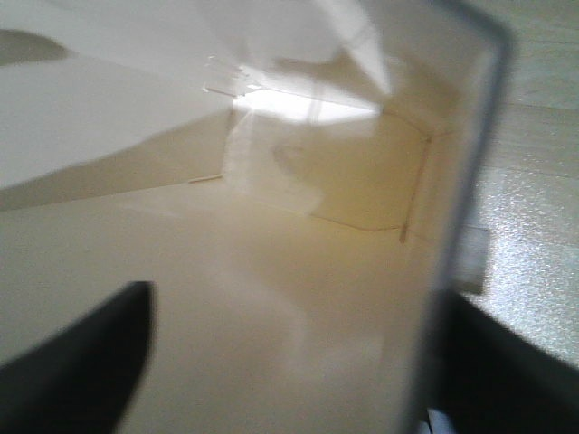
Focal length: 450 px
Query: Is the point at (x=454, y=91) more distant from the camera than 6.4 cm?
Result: Yes
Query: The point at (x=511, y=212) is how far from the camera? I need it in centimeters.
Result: 87.3 cm
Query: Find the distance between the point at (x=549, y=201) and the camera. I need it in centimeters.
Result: 84.7 cm
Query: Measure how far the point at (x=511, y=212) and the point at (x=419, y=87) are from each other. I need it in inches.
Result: 31.1 in
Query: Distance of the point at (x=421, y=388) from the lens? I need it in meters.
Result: 0.133 m
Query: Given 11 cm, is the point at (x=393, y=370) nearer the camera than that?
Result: No
